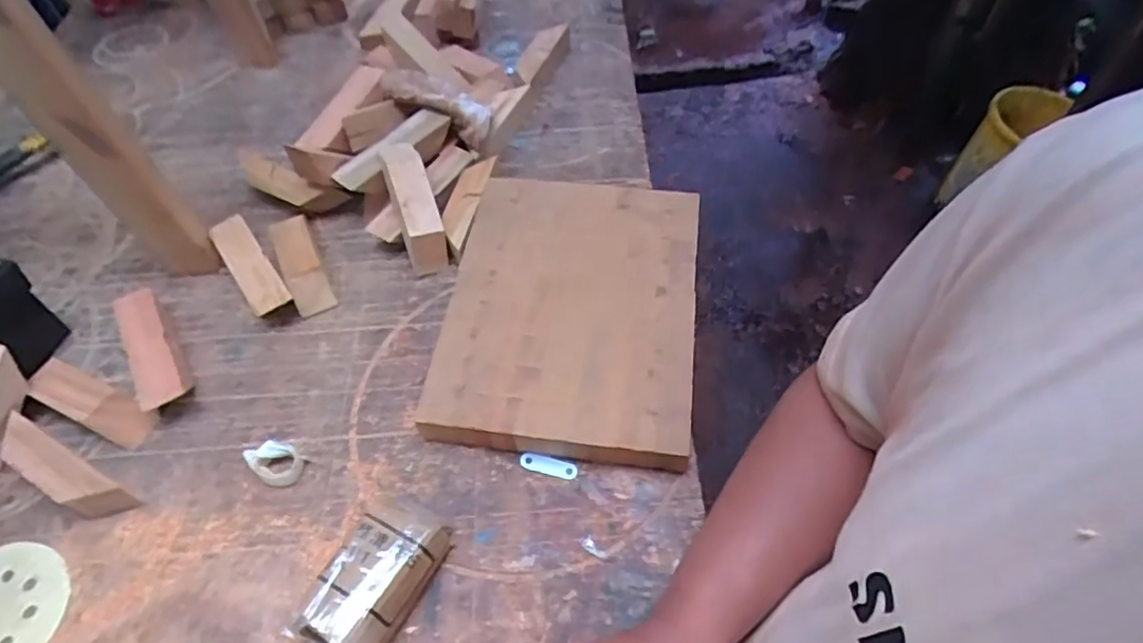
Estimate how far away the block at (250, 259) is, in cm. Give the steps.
Endpoints: (224, 220), (276, 309)
Actual span ≈ 12.0 cm
Span in pixels = √((276 - 224)² + (309 - 220)²) = 103 px
Focal length ≈ 630 px
Distance from the camera = focal length · actual span / span in pixels = 630 · 12.0 / 103 = 73.4 cm
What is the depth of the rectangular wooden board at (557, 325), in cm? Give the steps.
Endpoints: (563, 181), (563, 457)
Actual span ≈ 30.0 cm
Span in pixels = 457 - 181 = 276 px
Distance from the camera = focal length · actual span / span in pixels = 630 · 30.0 / 276 = 68.5 cm
